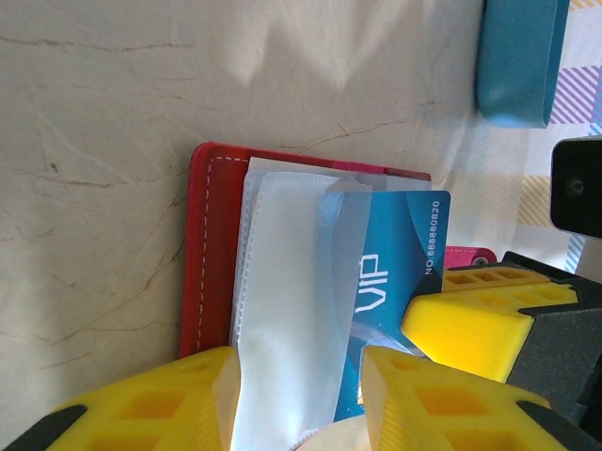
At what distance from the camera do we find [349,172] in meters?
0.122

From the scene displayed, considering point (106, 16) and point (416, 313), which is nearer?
point (106, 16)

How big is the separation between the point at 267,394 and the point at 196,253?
0.050 m

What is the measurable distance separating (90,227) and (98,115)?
0.021 m

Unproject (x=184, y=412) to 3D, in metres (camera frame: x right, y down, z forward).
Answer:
(-0.019, 0.031, 0.061)

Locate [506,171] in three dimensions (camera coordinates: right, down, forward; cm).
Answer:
(25.5, -6.7, 44.3)

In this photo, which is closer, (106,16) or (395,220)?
(106,16)

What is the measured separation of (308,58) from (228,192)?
5.5 centimetres

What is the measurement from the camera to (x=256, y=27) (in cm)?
9.4

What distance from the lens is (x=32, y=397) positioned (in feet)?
0.212

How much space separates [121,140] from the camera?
71 mm

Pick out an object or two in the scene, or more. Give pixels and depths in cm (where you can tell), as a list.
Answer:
- blue card [395, 244]: 12.5 cm
- clear pocket [293, 283]

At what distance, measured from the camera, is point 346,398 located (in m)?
0.132

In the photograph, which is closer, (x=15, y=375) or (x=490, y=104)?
(x=15, y=375)

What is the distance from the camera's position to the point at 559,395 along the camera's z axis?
4.95 inches

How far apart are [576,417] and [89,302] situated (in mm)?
166

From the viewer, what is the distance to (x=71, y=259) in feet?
0.217

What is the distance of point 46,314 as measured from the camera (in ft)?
0.211
